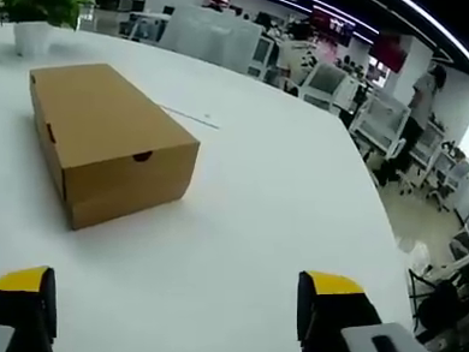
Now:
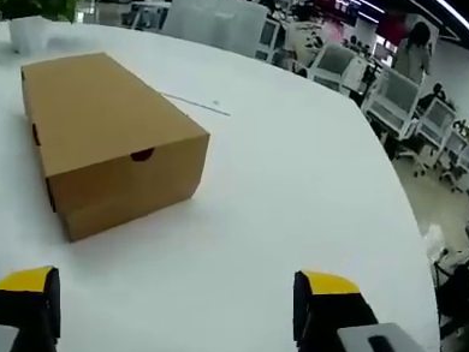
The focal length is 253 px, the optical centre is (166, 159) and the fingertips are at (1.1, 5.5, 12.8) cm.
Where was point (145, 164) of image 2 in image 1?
[143, 165]
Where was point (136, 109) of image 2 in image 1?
[137, 118]
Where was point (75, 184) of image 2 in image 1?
[83, 178]
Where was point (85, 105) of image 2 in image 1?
[93, 111]
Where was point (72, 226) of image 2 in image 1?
[76, 216]
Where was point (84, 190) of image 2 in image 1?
[90, 184]
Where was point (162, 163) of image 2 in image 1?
[158, 166]
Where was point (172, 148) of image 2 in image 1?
[167, 152]
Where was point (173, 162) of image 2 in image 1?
[167, 165]
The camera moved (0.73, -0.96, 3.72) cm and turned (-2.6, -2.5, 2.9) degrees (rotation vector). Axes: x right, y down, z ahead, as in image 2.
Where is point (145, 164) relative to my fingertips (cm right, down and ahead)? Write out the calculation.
Match in image 1: (143, 165)
Lens distortion: small
With the camera's turn undone = (143, 165) rotated by (2.6, 2.5, -2.9) degrees = (154, 154)
Disparity in y = 154 − 164 = -10 px
Pixels from centre = 154 − 159 = -5 px
Depth = (focal length × move down − pixels from centre × move ahead) ÷ disparity = (253 × (-0.96) − (-5) × 3.72) ÷ (-10) = (-242.88 − (-18.6)) ÷ (-10) = -224.28 ÷ (-10) = 22.4 cm
Right of the camera = (x − centre x) × depth ÷ focal length = (145 − 166) × 22.4 ÷ 253 = -1.9 cm
Down from the camera = (y − centre y) × depth ÷ focal length = (164 − 159) × 22.4 ÷ 253 = 0.4 cm
Offset = (right, down, depth) − fingertips = (-1.9, 0.4, 22.4) − (1.1, 5.5, 12.8) = (-3.0, -5.1, 9.6) cm
Between the fingers? no
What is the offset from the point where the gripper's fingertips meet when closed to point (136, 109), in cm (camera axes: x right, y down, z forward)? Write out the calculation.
Match in image 1: (137, 118)
Lens distortion: small
With the camera's turn undone = (137, 118) rotated by (2.6, 2.5, -2.9) degrees = (146, 108)
Disparity in x = 146 − 136 = 10 px
Pixels from centre = 146 − 166 = -20 px
Depth = (focal length × move right − pixels from centre × move ahead) ÷ disparity = (253 × 0.73 − (-20) × 3.72) ÷ 10 = (184.69 − (-74.4)) ÷ 10 = 259.09 ÷ 10 = 25.9 cm
Right of the camera = (x − centre x) × depth ÷ focal length = (136 − 166) × 25.9 ÷ 253 = -3.1 cm
Down from the camera = (y − centre y) × depth ÷ focal length = (109 − 159) × 25.9 ÷ 253 = -5.1 cm
Offset = (right, down, depth) − fingertips = (-3.1, -5.1, 25.9) − (1.1, 5.5, 12.8) = (-4.2, -10.6, 13.1) cm
Between the fingers? no
